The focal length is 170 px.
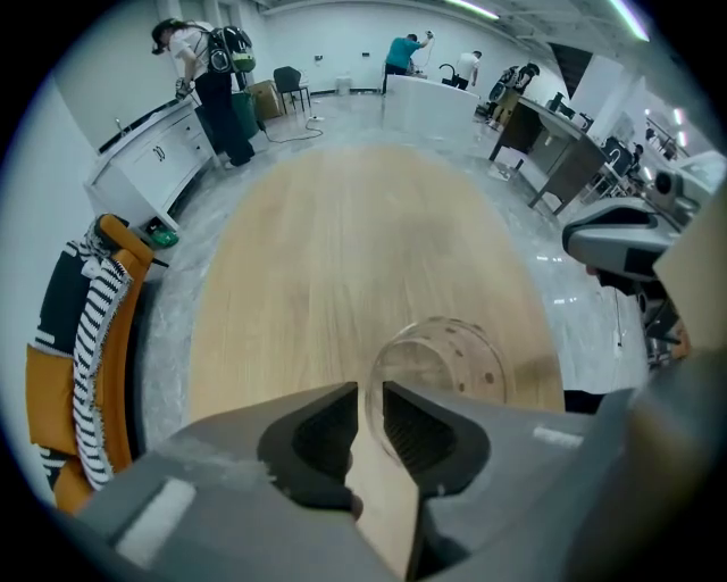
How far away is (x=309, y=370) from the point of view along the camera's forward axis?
15.6 cm

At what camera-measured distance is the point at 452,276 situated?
0.657 feet

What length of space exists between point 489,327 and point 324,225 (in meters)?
0.249

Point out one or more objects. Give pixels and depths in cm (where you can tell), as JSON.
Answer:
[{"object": "glass", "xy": [449, 364]}, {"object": "tabletop", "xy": [342, 249], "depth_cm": 20.9}]

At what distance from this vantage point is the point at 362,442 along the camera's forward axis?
0.132 metres

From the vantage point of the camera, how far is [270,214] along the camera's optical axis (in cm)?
23.4

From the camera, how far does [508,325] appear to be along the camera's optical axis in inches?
7.02

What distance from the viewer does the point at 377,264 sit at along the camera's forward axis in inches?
7.96

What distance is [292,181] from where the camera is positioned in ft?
0.880

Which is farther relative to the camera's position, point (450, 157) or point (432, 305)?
point (450, 157)

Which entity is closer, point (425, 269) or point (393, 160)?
point (425, 269)

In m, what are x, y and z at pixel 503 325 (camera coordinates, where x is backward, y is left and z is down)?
(-0.178, -0.167, 0.037)

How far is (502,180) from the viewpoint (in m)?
1.141

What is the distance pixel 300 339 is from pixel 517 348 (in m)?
0.254

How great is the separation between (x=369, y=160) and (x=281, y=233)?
242 mm

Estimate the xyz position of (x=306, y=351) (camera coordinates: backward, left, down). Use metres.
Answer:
(-0.162, 0.063, 0.056)

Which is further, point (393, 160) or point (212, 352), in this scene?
point (393, 160)

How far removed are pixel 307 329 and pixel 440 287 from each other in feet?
0.515
